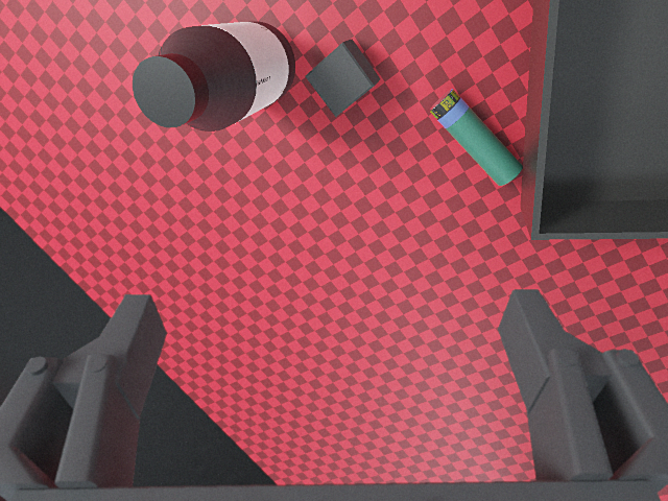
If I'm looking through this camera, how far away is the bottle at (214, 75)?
0.209 m
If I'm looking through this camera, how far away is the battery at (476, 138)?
0.270 m
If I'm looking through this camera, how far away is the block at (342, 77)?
0.261 m
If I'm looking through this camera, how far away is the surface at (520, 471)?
0.414 m
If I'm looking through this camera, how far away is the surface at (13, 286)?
0.565 m
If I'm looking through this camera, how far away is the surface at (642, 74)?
0.250 m
